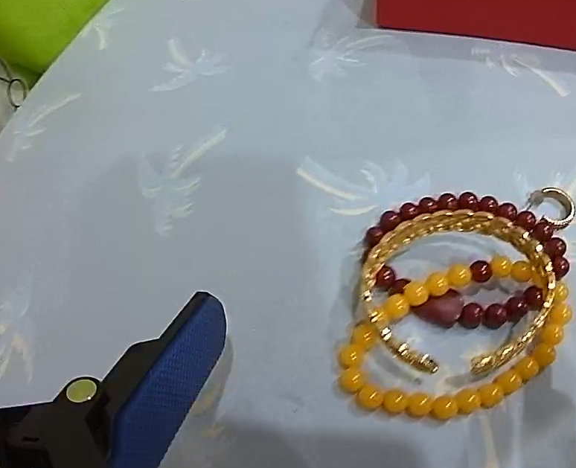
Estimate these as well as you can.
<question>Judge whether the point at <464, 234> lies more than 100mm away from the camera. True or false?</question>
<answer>True</answer>
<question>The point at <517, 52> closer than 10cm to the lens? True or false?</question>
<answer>False</answer>
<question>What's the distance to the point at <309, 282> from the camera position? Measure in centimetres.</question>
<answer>15.7cm</answer>
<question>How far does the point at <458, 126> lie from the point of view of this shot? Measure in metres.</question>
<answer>0.183m</answer>
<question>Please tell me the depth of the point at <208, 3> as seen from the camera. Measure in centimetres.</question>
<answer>26.5cm</answer>
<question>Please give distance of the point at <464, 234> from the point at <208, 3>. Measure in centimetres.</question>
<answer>21.7cm</answer>
